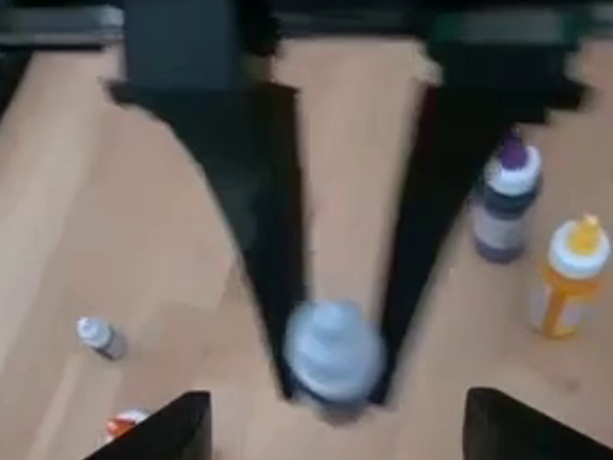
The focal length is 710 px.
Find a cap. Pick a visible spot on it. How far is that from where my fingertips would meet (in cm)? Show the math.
Where the fingertips would meet: at (346, 425), depth ~ 11.0 cm
Cap: at (577, 238), depth ~ 34.5 cm
Ahead = object depth - fingertip depth = 34.5 - 11.0 = 23.5 cm
Right of the fingertips ~ 13.5 cm
Down from the fingertips ~ -5.0 cm
Total distance = sqrt(ahead**2 + right**2 + down**2) = sqrt(23.5**2 + 13.5**2 + (-5.0)**2) = 27.6 cm
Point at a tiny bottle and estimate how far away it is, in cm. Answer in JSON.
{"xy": [509, 186], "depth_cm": 37.8}
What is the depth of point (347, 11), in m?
0.13
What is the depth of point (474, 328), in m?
0.44
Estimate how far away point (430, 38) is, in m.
0.13
